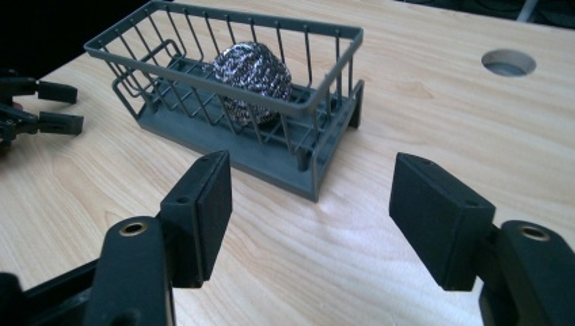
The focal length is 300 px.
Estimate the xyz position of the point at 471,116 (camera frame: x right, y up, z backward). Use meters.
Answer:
(0.175, 0.044, -0.279)

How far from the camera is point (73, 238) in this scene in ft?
0.866

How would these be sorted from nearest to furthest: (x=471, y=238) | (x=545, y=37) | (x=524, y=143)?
(x=471, y=238) < (x=524, y=143) < (x=545, y=37)

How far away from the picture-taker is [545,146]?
247mm

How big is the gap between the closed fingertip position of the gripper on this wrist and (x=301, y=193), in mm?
136

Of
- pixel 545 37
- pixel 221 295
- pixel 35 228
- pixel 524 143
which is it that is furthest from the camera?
pixel 545 37

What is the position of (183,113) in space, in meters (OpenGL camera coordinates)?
(-0.110, 0.053, -0.315)

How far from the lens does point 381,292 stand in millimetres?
199

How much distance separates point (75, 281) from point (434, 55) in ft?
1.263

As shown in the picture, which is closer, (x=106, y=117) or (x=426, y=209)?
(x=426, y=209)

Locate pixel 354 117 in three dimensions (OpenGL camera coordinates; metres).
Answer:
(0.064, 0.043, -0.281)

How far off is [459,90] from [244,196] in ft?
0.794

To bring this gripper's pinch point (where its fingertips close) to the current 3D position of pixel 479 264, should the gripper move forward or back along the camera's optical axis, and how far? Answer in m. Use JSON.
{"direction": "back", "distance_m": 0.043}

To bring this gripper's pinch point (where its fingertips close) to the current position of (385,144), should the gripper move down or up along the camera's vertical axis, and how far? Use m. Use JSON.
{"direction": "up", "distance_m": 0.023}

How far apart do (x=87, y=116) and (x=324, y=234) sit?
1.114 feet

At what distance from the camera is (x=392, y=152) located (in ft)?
0.873

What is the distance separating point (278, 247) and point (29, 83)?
0.370 m

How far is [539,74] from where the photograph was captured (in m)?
0.300

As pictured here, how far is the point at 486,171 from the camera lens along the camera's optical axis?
241mm

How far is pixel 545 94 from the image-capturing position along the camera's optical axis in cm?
28.1

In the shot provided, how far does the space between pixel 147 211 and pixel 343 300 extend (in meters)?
0.186

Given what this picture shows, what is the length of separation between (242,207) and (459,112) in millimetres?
225

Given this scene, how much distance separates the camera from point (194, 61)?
33.4cm

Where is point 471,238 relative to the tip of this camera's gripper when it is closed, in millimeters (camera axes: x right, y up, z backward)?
(35, -12, 42)

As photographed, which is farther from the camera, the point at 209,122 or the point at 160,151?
the point at 160,151

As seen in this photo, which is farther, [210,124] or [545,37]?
[545,37]

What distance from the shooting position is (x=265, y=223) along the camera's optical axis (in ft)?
0.796
